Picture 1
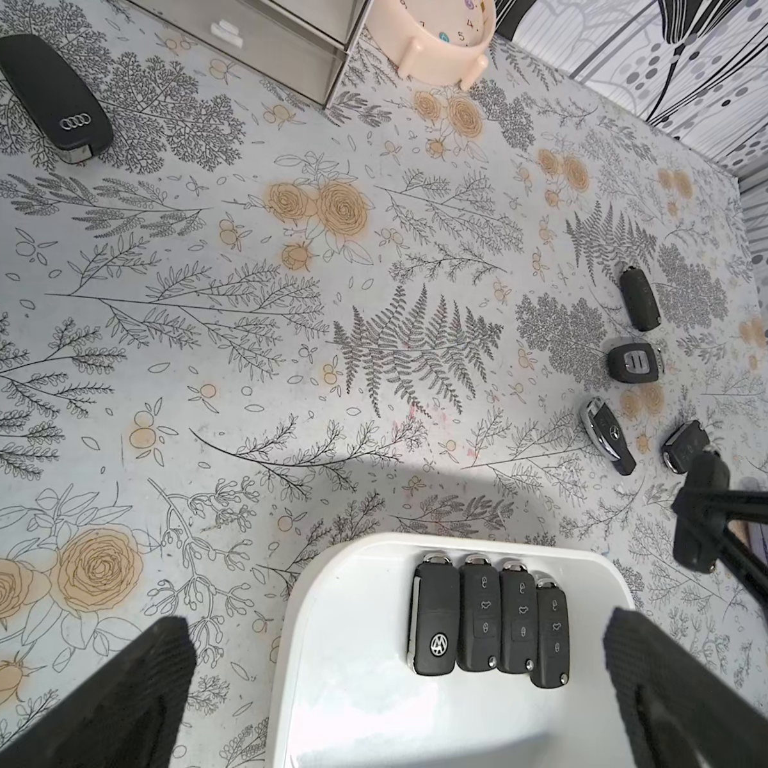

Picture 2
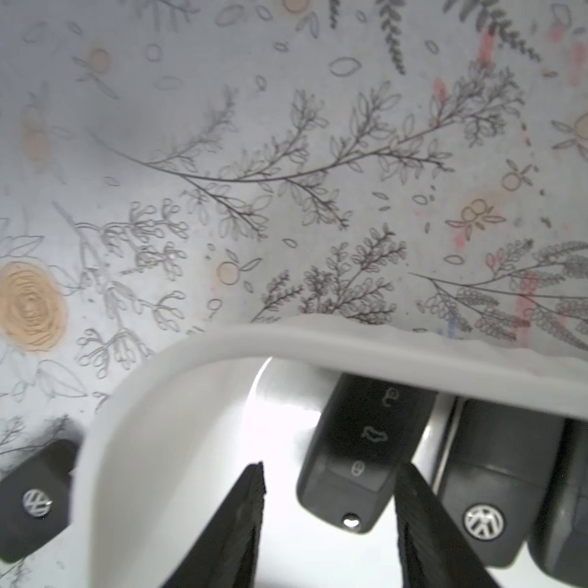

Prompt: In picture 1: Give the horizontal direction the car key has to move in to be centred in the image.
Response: left

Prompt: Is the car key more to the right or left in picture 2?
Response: right

